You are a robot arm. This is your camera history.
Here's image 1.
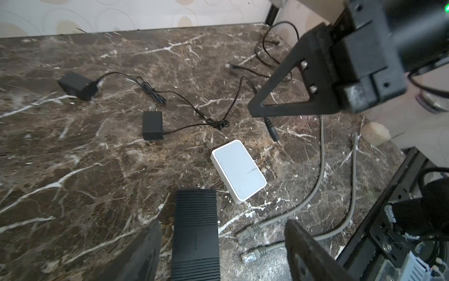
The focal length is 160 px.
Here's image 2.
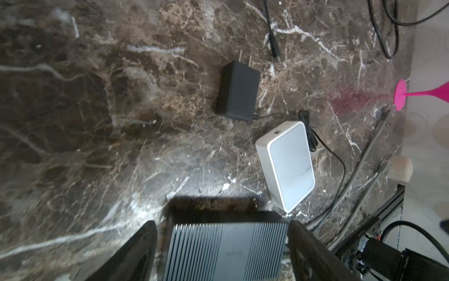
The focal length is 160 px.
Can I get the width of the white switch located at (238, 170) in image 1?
The white switch located at (238, 170) in image 1 is roughly 7.4 centimeters across.

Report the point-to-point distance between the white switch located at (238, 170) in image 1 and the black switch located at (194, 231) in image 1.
The white switch located at (238, 170) in image 1 and the black switch located at (194, 231) in image 1 sit about 12.1 centimeters from each other.

